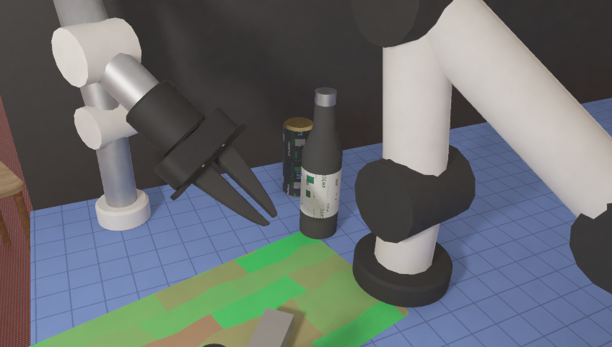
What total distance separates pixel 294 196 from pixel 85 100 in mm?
369

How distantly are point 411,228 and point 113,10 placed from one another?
0.62 metres

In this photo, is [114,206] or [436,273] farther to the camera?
[114,206]

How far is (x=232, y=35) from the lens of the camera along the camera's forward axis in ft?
3.08

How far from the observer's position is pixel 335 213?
29.47 inches

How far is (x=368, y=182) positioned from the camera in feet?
1.99

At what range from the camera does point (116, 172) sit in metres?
0.72

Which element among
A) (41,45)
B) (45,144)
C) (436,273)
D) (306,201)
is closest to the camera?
(436,273)

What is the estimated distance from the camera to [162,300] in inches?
24.91

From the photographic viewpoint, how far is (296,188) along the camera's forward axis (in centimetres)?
84.9

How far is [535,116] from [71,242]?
2.133 feet

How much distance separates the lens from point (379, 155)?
1.01 m

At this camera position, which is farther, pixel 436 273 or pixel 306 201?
pixel 306 201

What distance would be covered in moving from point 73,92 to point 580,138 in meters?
0.79

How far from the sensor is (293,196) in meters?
0.86

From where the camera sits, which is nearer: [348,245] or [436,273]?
[436,273]

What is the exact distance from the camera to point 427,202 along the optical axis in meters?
0.56

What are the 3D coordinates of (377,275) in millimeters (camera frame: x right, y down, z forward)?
(94, 133, 637)

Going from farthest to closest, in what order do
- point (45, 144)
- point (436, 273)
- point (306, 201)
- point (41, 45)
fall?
1. point (45, 144)
2. point (41, 45)
3. point (306, 201)
4. point (436, 273)

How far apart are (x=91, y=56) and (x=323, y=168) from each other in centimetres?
33.5

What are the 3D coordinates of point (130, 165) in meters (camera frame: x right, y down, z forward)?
(-0.266, -0.013, 0.738)

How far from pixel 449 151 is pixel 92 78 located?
16.67 inches

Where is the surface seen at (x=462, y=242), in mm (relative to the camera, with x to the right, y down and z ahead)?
(245, 108, 765)
